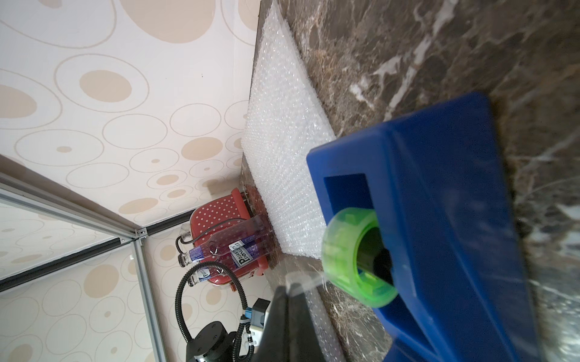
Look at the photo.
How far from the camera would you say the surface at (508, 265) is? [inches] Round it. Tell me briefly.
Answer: Measured from the camera, the surface at (508, 265) is 4 inches away.
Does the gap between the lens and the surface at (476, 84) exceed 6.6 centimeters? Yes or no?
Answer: yes
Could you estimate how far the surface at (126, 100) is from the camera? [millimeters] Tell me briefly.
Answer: Seen from the camera, the surface at (126, 100) lies at a depth of 331 millimeters.
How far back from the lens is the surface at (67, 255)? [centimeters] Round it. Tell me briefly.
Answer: Looking through the camera, the surface at (67, 255) is about 73 centimeters away.
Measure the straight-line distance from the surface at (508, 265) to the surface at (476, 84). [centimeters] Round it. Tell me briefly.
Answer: As the crow flies, the surface at (508, 265) to the surface at (476, 84) is 8 centimeters.
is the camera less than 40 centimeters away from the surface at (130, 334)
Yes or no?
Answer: no
